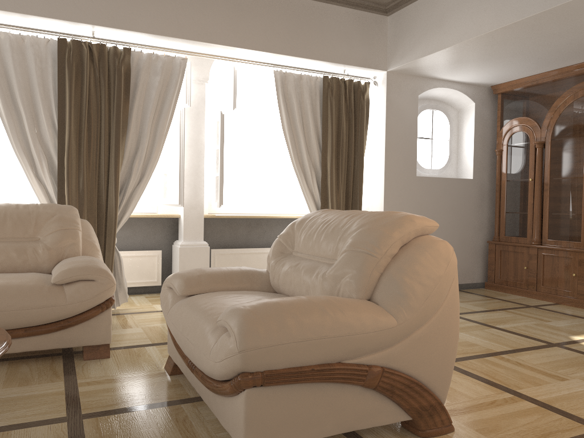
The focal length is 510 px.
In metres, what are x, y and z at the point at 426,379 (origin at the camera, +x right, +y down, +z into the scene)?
(0.54, 0.64, 2.02)

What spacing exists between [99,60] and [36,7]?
0.56m

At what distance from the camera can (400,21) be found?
4.98m

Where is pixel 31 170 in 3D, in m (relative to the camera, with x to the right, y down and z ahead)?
(-2.04, -0.38, 3.97)

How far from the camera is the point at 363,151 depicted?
5.17 metres

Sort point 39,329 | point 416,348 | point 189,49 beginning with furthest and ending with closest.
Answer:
point 189,49
point 39,329
point 416,348

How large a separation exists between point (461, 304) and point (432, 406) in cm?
296

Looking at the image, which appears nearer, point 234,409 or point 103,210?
point 234,409

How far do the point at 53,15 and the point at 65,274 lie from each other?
2.17m

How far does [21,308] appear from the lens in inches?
108

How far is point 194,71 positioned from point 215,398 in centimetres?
361

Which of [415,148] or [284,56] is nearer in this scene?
[284,56]

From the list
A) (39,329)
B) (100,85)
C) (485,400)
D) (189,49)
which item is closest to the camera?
(485,400)

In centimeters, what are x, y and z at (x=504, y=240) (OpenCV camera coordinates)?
(235, 24, 560)

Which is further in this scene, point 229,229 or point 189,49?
point 229,229

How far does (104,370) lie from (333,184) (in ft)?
9.53

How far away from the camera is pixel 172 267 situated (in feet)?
16.6

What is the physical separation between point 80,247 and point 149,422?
1661mm

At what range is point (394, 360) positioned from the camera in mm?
1948

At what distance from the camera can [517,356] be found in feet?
10.3

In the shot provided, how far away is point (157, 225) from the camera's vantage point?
5.12 m

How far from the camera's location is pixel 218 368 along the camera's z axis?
1786mm

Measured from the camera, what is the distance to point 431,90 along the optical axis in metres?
5.48
